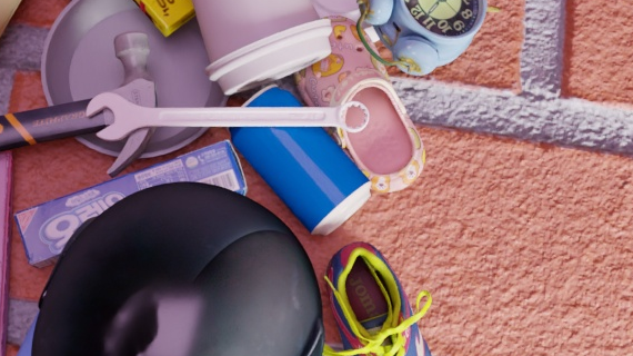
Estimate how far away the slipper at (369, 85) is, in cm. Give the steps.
Edge pixels: (328, 20), (423, 165)
Physical span parallel to the image plane ≈ 17.6 cm
Span in pixels = sqrt((423 - 328)^2 + (165 - 20)^2) = 173 px
Focal length ≈ 1020 px
Depth = focal length * physical span / span in pixels = 1020 * 17.6 / 173 = 103.8 cm
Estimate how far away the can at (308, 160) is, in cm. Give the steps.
Edge pixels: (246, 101), (350, 217)
Physical span parallel to the image plane ≈ 15.6 cm
Span in pixels = sqrt((350 - 246)^2 + (217 - 101)^2) = 156 px
Depth = focal length * physical span / span in pixels = 1020 * 15.6 / 156 = 102.0 cm
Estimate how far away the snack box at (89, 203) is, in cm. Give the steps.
Edge pixels: (23, 243), (240, 164)
Physical span parallel to the image plane ≈ 23.1 cm
Span in pixels = sqrt((240 - 23)^2 + (243 - 164)^2) = 231 px
Depth = focal length * physical span / span in pixels = 1020 * 23.1 / 231 = 102.0 cm
